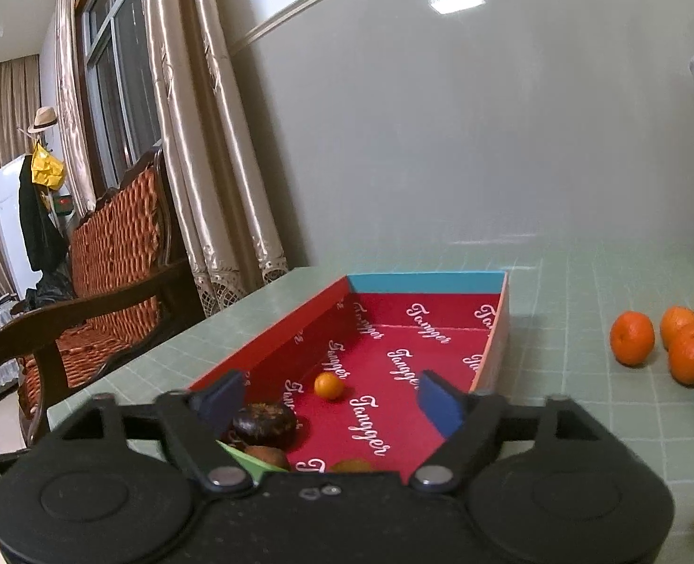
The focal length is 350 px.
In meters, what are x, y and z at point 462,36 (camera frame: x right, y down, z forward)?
(0.179, -0.374, 0.418)

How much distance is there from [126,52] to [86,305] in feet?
4.421

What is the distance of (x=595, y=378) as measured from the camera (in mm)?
201

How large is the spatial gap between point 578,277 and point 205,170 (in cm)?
67.7

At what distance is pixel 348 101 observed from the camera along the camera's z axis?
57.2 centimetres

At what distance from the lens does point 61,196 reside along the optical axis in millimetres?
1775

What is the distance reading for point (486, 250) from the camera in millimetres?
531

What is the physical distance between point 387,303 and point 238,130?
51.4 centimetres

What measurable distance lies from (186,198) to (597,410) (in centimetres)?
75.3

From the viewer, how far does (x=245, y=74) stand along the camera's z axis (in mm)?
676

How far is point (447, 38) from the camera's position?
0.432m

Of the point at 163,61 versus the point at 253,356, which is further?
the point at 163,61

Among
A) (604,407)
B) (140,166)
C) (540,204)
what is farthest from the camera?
(140,166)

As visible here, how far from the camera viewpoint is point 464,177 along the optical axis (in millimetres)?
510

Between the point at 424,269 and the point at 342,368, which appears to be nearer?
the point at 342,368

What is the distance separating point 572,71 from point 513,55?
0.091 meters

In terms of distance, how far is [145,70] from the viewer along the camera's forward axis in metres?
1.186

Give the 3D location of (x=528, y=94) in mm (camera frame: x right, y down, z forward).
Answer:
(263, -269, 402)

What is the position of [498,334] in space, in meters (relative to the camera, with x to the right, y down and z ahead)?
(0.101, 0.034, 0.217)

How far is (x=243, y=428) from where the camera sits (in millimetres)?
206

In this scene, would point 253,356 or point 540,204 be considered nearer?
point 253,356

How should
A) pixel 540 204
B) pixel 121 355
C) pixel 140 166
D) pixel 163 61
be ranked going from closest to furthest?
1. pixel 540 204
2. pixel 163 61
3. pixel 121 355
4. pixel 140 166

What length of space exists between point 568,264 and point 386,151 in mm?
344
